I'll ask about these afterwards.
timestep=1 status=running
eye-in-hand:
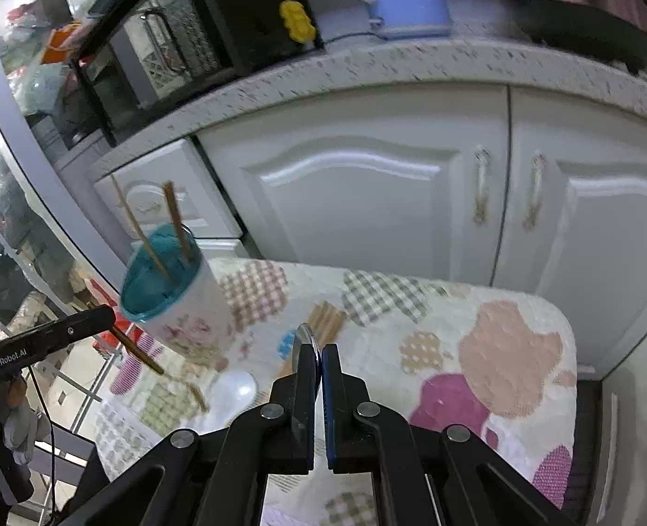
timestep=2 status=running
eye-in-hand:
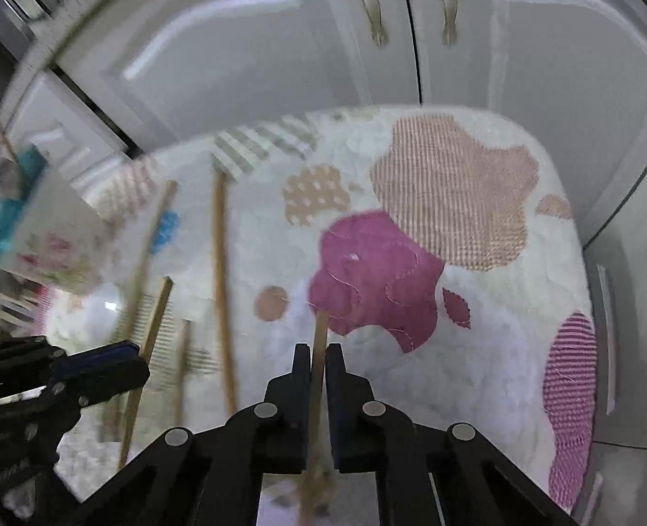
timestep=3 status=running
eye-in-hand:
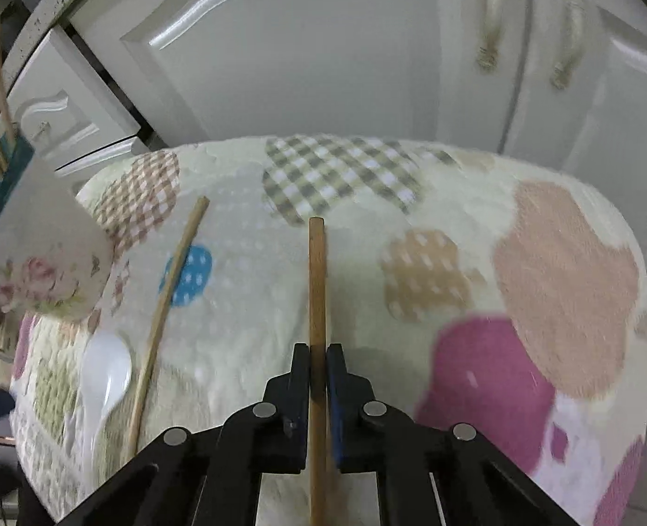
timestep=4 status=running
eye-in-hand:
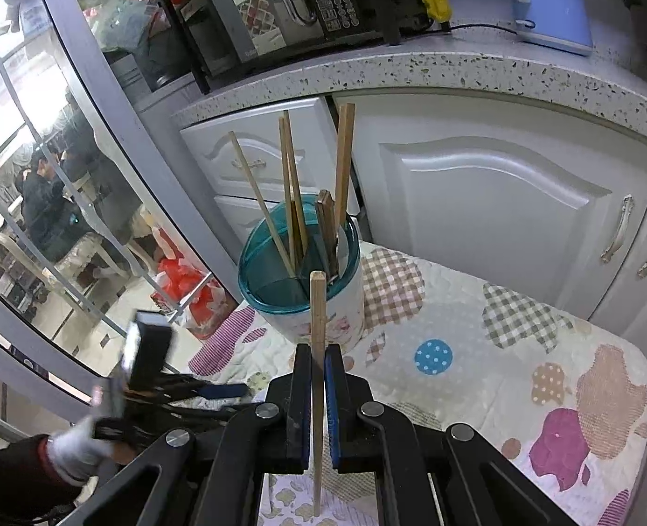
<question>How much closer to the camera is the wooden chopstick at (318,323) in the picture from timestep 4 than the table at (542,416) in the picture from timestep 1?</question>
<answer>7.1 cm.</answer>
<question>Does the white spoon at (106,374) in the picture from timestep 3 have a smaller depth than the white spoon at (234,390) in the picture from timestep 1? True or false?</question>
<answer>True.</answer>
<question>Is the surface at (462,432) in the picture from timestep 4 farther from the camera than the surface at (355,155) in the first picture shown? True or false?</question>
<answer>False.</answer>
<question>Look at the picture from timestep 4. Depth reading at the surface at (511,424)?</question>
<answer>20.1 cm.</answer>
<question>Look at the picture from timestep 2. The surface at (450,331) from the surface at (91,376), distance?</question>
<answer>17.4 cm.</answer>
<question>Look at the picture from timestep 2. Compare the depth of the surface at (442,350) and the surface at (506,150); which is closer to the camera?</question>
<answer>The surface at (442,350).</answer>
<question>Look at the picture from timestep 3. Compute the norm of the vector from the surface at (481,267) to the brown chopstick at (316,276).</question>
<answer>8.4 cm.</answer>
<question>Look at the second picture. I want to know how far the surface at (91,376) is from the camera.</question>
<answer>9.0 cm.</answer>
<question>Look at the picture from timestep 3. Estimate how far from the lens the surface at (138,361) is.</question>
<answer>14.5 cm.</answer>
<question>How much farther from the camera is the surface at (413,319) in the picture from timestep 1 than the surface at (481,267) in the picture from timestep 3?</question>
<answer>16.8 cm.</answer>
